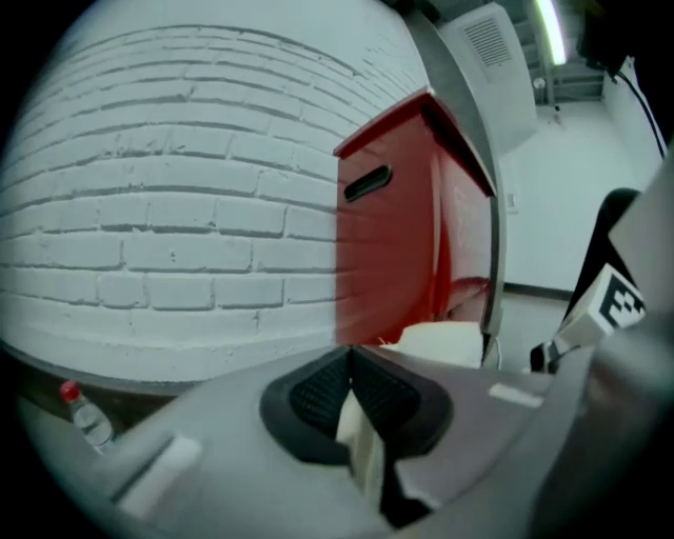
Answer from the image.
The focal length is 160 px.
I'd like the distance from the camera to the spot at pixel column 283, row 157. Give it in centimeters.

26.0

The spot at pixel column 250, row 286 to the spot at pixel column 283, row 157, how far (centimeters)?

25.3

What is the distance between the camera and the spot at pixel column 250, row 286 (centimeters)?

25.8

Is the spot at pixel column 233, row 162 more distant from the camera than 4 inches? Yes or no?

Yes.

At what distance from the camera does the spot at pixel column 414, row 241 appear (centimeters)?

15.1

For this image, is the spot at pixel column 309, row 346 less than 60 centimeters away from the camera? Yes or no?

Yes.

